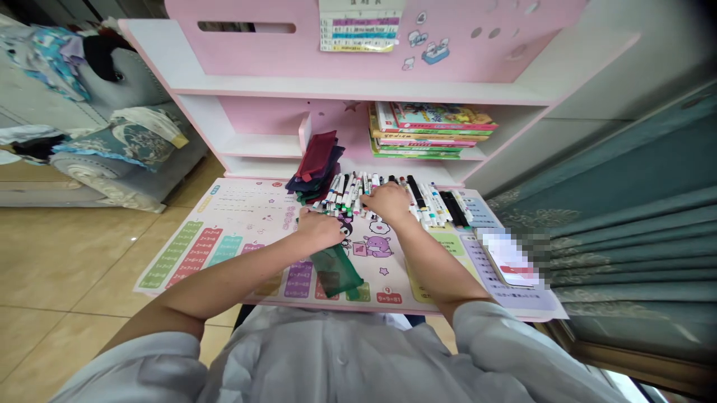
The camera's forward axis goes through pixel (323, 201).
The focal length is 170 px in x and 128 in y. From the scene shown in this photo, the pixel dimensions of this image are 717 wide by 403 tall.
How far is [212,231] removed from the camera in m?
0.41

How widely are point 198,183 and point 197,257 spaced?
1056 mm

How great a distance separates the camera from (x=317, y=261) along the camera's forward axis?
377mm

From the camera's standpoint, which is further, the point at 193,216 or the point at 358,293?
the point at 193,216

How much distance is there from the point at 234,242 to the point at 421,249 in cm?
38.6

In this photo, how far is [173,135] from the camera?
95.1cm

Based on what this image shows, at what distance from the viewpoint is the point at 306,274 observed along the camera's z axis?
0.36 metres

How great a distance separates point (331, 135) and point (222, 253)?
482 millimetres

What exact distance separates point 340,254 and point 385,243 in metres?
0.11

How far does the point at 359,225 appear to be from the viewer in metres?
0.44

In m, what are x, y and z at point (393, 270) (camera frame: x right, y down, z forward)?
(0.148, 0.195, 0.367)

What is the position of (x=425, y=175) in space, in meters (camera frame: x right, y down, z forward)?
(0.332, -0.112, 0.570)

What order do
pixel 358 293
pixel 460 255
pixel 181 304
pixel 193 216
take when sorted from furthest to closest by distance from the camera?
pixel 193 216 > pixel 460 255 > pixel 358 293 > pixel 181 304

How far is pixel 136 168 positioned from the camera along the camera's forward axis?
0.83 metres

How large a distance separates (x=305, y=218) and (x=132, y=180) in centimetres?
102.8

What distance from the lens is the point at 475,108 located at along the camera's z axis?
41.3cm

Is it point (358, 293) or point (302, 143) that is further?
point (302, 143)

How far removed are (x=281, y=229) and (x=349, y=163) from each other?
0.39 m

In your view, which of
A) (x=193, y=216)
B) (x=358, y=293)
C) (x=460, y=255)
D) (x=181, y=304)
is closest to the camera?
(x=181, y=304)

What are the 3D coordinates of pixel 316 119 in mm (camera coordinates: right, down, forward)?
(-22, -331, 527)

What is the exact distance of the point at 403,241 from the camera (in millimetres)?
312

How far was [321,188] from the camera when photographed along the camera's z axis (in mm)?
454

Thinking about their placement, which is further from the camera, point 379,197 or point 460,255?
point 460,255
